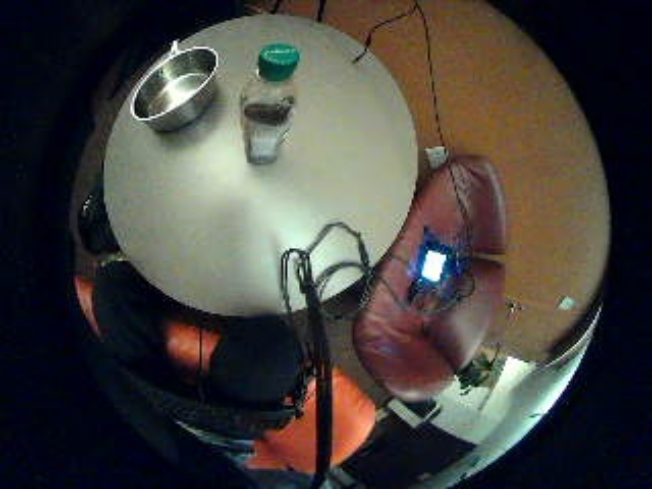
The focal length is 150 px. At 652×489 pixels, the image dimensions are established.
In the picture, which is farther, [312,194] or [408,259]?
[408,259]

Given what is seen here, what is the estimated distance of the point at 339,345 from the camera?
1.146m

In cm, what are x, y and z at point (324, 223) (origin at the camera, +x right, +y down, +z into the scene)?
(-1.3, -2.7, 33.1)

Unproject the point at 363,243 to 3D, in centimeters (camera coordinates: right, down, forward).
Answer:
(8.1, 2.0, 37.6)

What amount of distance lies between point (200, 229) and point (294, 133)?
25.7 centimetres

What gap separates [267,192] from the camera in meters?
0.269

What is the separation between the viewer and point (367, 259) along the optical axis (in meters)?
0.388

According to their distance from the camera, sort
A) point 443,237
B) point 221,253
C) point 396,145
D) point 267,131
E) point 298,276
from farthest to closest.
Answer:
point 443,237, point 396,145, point 298,276, point 221,253, point 267,131

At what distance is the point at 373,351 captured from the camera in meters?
0.314

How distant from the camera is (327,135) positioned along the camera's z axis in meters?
0.305

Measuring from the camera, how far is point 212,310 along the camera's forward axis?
0.234 metres

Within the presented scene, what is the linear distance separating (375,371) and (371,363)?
2.3 cm

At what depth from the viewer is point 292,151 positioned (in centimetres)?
27.9

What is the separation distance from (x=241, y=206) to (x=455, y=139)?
2.864 ft

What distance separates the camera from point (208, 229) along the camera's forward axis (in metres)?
0.225

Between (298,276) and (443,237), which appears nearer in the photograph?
(298,276)

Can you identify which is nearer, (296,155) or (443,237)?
(296,155)

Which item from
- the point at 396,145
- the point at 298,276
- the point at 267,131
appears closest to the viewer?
the point at 267,131

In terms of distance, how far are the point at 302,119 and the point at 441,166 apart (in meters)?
0.586

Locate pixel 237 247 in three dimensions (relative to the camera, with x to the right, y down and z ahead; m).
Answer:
(-0.170, 0.022, 0.253)

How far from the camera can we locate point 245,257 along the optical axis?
262 mm

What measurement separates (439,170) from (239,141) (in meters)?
0.688

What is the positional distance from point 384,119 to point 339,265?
0.436m
